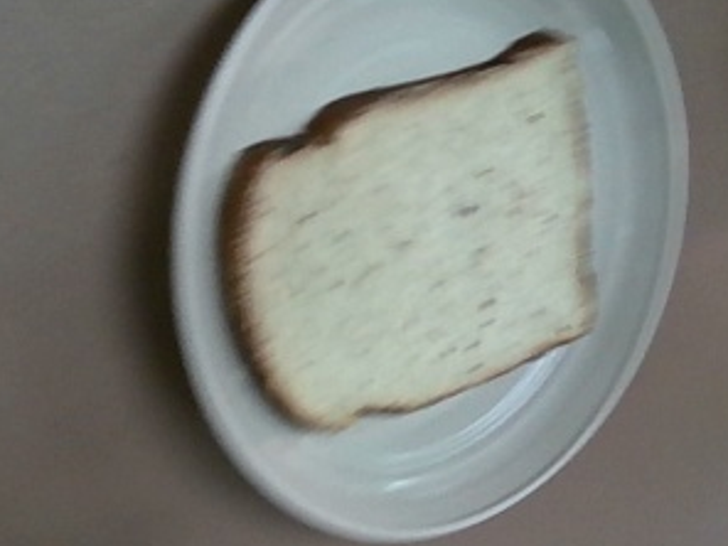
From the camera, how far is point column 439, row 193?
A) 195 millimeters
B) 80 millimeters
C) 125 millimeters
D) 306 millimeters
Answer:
D) 306 millimeters
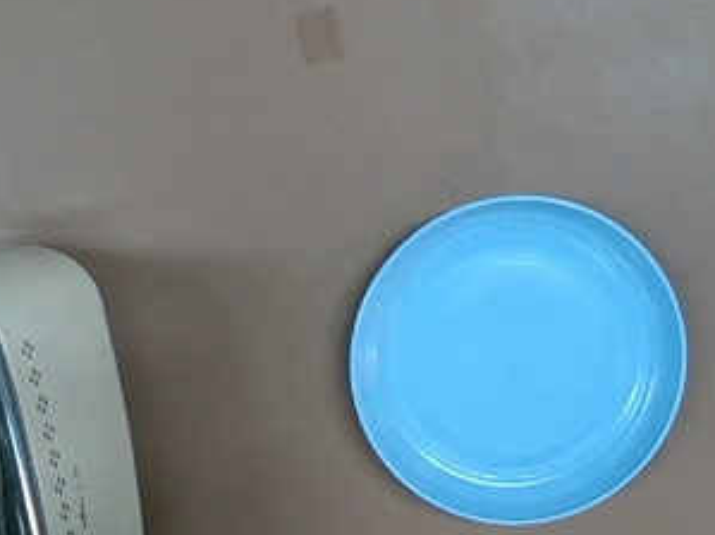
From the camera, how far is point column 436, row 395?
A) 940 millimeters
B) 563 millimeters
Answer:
B) 563 millimeters
